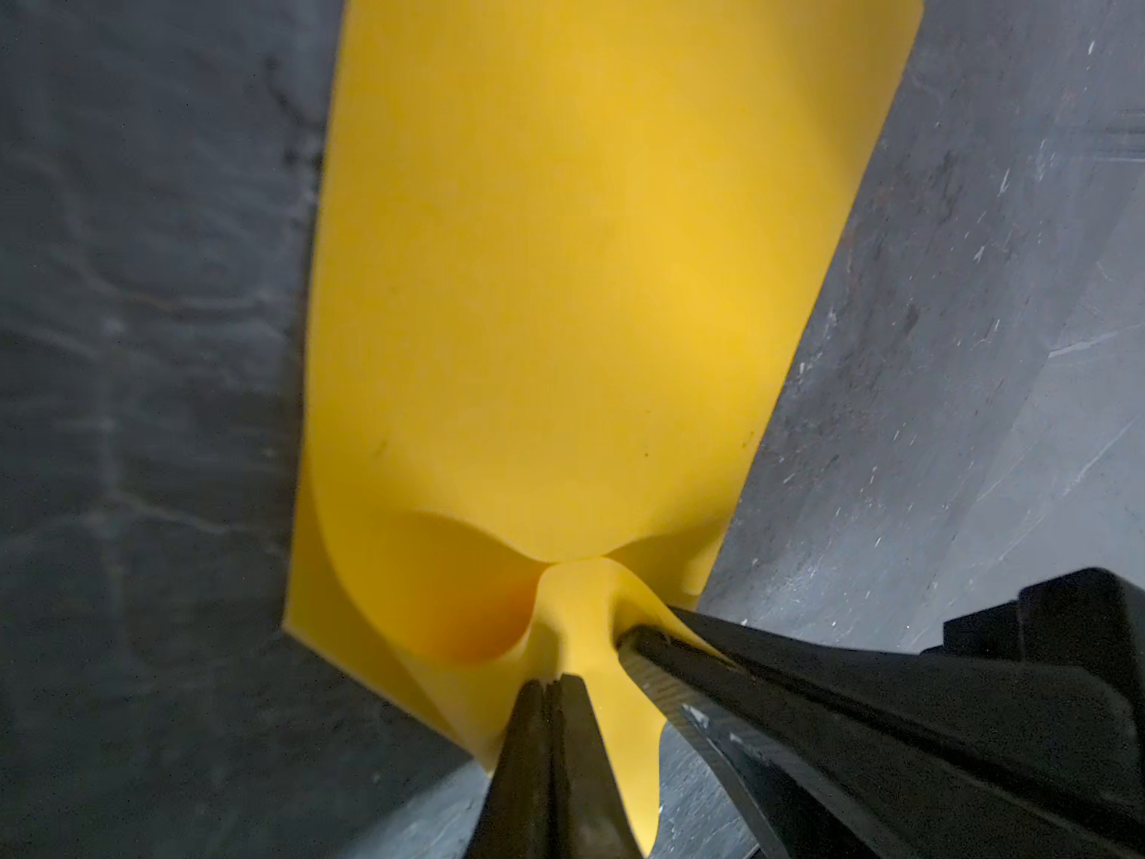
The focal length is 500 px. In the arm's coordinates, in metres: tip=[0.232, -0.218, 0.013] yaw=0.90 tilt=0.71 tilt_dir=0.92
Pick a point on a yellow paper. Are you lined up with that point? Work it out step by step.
Yellow paper: pixel (596, 170)
Going straight down, the gripper lands at: (533, 701)
Offset right in the image ≈ 0.008 m
Offset up in the image ≈ 0.086 m
Image right, in the arm's axes = (cos(yaw), sin(yaw)) = (cos(0.90), sin(0.90)) = (0.622, 0.783)
Image up, in the arm's axes = (-sin(yaw), cos(yaw)) = (-0.783, 0.622)
Move = offset right × image right + offset up × image up = 0.008 × (0.622, 0.783) + 0.086 × (-0.783, 0.622) = (-0.062, 0.060) m
Target = tip + move = (0.232, -0.218) + (-0.062, 0.060) = (0.170, -0.158) m
Length of the move = √((-0.062)² + 0.060²) = 0.086 m
Lined up (within 0.02 m)? 0.086 ≥ 0.02, so no
